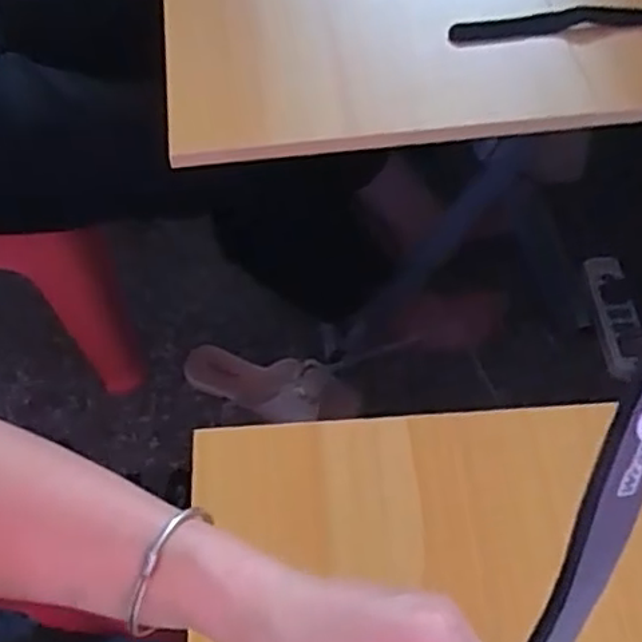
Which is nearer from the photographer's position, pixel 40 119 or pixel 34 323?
pixel 40 119

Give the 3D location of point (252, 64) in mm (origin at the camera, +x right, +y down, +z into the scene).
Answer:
(-51, -189, 589)

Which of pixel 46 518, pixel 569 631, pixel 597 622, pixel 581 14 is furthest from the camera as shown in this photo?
pixel 581 14

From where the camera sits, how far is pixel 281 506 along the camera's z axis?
1.495 ft

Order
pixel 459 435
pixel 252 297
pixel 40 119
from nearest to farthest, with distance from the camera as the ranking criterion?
pixel 459 435, pixel 40 119, pixel 252 297

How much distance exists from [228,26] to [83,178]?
0.740ft

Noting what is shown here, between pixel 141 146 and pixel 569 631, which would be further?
pixel 141 146

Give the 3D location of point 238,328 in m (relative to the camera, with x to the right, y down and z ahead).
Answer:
(-0.118, 0.012, 1.123)

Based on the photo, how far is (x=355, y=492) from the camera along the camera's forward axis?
0.454 metres

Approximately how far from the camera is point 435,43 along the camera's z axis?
23.73 inches

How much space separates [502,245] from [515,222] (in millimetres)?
36

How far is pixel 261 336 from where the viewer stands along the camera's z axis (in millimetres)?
1115

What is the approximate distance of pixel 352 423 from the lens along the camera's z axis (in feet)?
1.467

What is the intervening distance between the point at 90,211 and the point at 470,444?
0.499m

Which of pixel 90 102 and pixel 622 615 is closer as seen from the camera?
pixel 622 615

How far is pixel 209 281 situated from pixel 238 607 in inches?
34.53

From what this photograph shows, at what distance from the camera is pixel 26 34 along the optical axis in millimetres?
838

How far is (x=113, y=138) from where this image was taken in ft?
2.465

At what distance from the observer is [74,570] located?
318mm

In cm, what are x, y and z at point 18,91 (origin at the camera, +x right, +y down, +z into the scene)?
(-29.0, -21.8, 76.2)

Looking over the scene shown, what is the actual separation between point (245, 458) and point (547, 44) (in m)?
0.392

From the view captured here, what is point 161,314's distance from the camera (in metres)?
1.164

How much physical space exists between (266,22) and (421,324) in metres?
0.471
